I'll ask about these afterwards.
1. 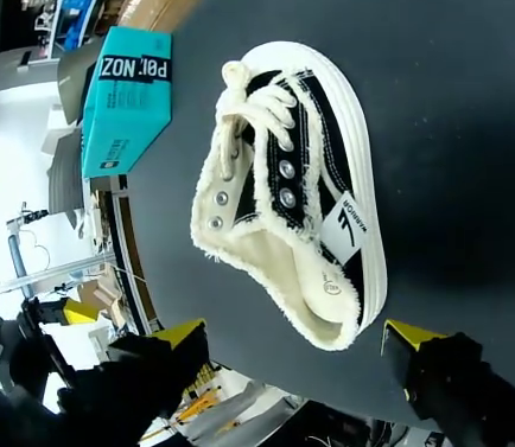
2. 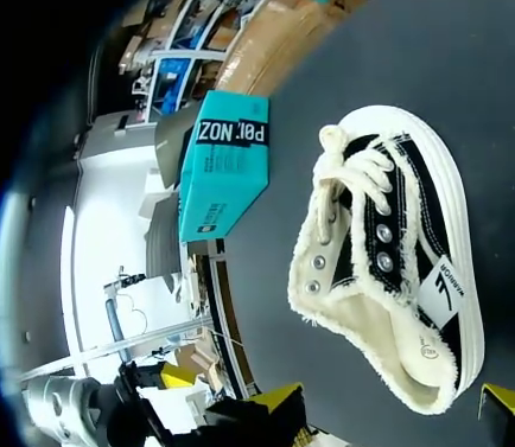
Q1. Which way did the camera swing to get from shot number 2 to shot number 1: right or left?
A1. right

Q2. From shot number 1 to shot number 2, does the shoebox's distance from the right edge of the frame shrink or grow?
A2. shrink

